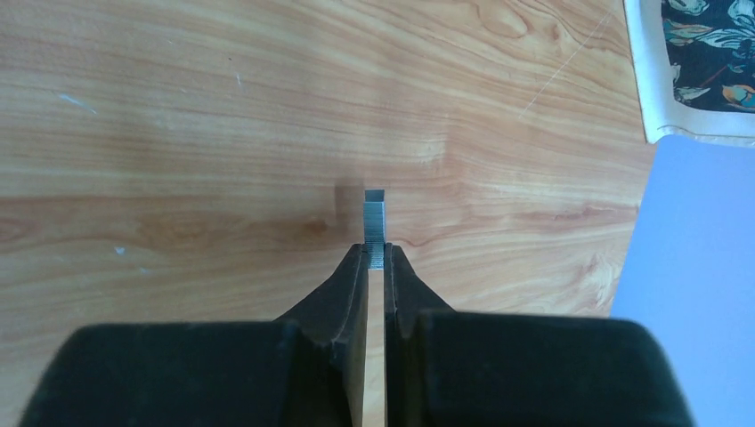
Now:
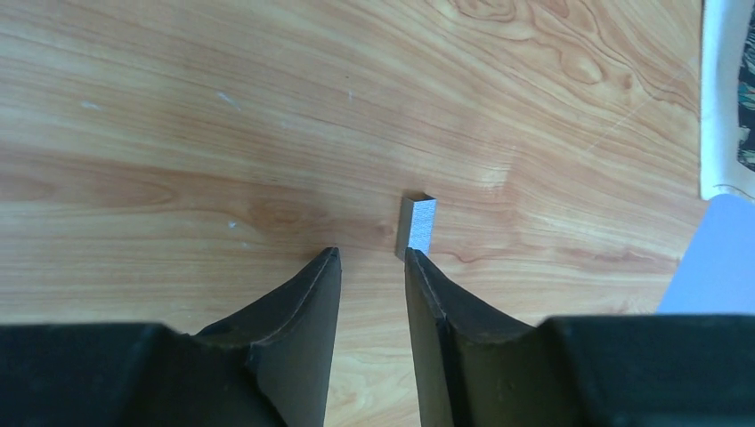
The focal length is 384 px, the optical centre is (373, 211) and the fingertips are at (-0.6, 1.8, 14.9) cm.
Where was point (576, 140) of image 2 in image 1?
[512, 99]
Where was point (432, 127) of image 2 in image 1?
[347, 105]
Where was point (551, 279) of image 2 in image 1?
[514, 248]
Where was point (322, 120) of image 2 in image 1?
[209, 112]
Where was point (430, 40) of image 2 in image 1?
[323, 5]
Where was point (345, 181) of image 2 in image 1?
[256, 179]
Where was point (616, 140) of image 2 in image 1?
[554, 94]
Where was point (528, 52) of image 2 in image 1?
[441, 9]
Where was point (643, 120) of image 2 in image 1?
[577, 70]
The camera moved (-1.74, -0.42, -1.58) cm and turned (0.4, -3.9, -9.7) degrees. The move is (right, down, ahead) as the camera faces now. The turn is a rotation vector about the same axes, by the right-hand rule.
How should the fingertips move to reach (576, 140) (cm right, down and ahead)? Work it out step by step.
Same point in image 1: (512, 99)
Lens distortion: small
Corrected for the turn = (512, 99) rotated by (-0.4, 3.9, 9.7) degrees = (559, 127)
Shift in x = 559 - 576 = -17 px
Pixels from centre = 559 - 373 = 186 px
Depth = (focal length * move right - pixels from centre * move ahead) / shift = (384 * (-1.74) - 186 * (-1.58)) / (-17) = (-668.16 - (-293.88)) / (-17) = -374.28 / (-17) = 22.0 cm
Right of the camera = (x - centre x) * depth / focal length = (576 - 373) * 22.0 / 384 = 11.6 cm
Down from the camera = (y - centre y) * depth / focal length = (140 - 211) * 22.0 / 384 = -4.1 cm
From the fingertips = (right, down, depth) - fingertips = (11.6, -4.1, 22.0) - (-0.6, 1.8, 14.9) = (12.2, -5.9, 7.1) cm
Between the fingers? no
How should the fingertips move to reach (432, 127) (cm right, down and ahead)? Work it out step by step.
Same point in image 1: (347, 105)
Lens distortion: small
Corrected for the turn = (347, 105) rotated by (-0.4, 3.9, 9.7) degrees = (391, 107)
Shift in x = 391 - 432 = -41 px
Pixels from centre = 391 - 373 = 18 px
Depth = (focal length * move right - pixels from centre * move ahead) / shift = (384 * (-1.74) - 18 * (-1.58)) / (-41) = (-668.16 - (-28.44)) / (-41) = -639.72 / (-41) = 15.6 cm
Right of the camera = (x - centre x) * depth / focal length = (432 - 373) * 15.6 / 384 = 2.4 cm
Down from the camera = (y - centre y) * depth / focal length = (127 - 211) * 15.6 / 384 = -3.4 cm
From the fingertips = (right, down, depth) - fingertips = (2.4, -3.4, 15.6) - (-0.6, 1.8, 14.9) = (3.0, -5.2, 0.7) cm
Between the fingers? no
